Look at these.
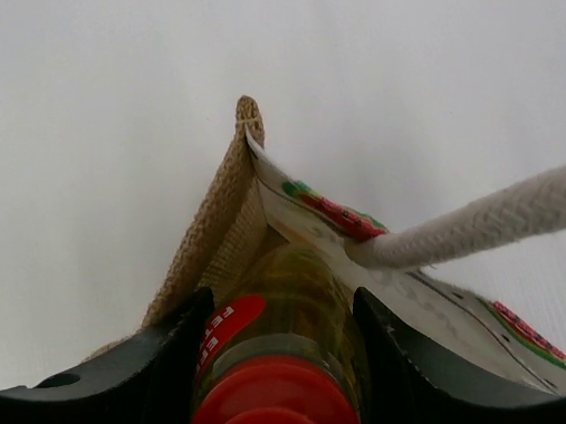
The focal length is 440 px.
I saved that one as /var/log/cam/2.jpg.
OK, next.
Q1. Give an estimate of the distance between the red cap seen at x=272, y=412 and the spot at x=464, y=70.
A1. 28.4 centimetres

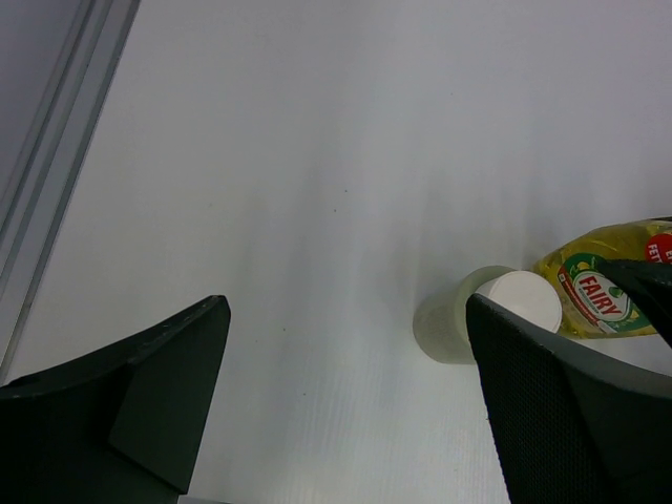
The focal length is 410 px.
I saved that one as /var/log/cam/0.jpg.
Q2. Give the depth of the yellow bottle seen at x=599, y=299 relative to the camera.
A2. 32.6 centimetres

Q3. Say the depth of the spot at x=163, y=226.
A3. 40.4 centimetres

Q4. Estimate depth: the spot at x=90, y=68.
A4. 45.0 centimetres

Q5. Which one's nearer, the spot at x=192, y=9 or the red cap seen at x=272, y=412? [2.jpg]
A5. The red cap seen at x=272, y=412

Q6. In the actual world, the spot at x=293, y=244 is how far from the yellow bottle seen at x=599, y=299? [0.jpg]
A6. 27.1 centimetres

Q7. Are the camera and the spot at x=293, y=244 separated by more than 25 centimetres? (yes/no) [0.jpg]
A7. Yes

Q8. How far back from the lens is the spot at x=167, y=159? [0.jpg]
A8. 42.3 centimetres

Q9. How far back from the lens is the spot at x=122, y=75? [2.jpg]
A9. 29.4 centimetres

